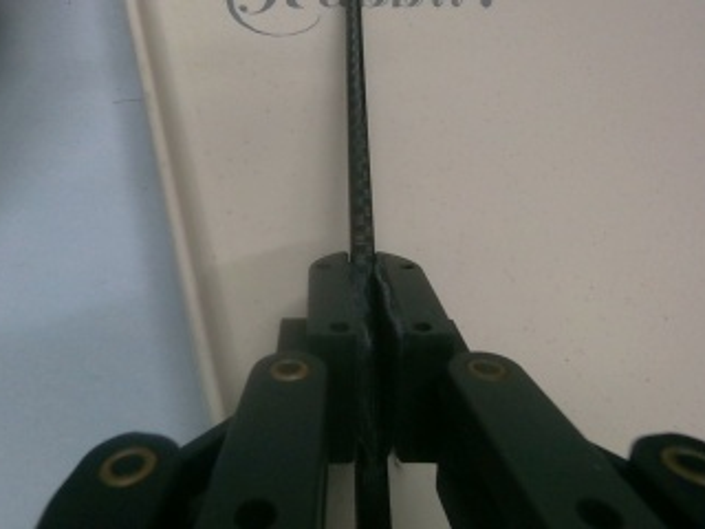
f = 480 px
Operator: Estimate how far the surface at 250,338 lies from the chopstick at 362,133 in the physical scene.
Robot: 62 mm
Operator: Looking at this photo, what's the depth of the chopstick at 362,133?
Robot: 130 mm
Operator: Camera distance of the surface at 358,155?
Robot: 126 mm
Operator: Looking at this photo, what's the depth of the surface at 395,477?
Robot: 88 mm
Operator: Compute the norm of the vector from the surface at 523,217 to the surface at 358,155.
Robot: 53 mm
